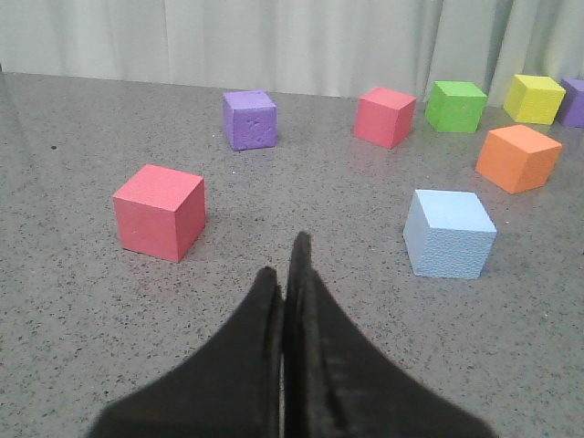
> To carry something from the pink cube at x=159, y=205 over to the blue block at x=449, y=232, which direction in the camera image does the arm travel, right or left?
Right.
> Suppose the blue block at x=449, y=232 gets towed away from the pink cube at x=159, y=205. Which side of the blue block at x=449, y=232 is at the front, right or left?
Right.
